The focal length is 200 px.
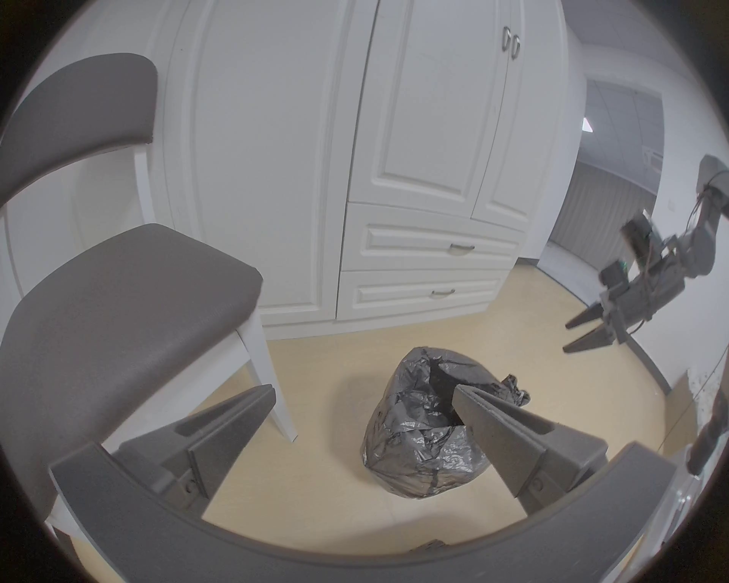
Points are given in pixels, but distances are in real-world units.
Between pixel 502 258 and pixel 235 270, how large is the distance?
898mm

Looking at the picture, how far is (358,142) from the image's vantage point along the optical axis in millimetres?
351

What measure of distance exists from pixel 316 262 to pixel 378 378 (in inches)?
15.15

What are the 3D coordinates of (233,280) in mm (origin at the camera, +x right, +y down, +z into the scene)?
(-106, -10, 144)

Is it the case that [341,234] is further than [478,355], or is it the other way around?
[478,355]

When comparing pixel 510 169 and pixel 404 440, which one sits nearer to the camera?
pixel 404 440

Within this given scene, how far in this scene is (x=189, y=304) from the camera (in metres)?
0.112

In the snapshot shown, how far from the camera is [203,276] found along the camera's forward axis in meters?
0.140

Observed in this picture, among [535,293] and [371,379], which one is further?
[535,293]

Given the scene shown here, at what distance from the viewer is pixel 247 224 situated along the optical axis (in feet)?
1.255

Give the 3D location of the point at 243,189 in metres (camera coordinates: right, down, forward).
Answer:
(-0.246, -0.210, 0.338)

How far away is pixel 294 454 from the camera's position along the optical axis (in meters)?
0.356

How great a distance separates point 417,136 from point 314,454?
0.766 metres

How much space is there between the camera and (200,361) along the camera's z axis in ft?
0.402

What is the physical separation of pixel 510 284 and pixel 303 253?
1.516 metres

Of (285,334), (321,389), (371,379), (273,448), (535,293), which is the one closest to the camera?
(273,448)

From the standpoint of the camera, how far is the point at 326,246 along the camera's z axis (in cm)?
47.6

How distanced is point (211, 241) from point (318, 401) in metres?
0.479

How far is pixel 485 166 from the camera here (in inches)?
17.93

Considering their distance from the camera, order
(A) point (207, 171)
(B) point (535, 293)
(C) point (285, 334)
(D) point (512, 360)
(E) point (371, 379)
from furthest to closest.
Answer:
(B) point (535, 293)
(D) point (512, 360)
(C) point (285, 334)
(E) point (371, 379)
(A) point (207, 171)

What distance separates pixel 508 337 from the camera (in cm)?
79.2

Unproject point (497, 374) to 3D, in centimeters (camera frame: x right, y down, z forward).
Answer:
(50.5, 30.9, 61.5)

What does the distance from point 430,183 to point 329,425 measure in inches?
26.13
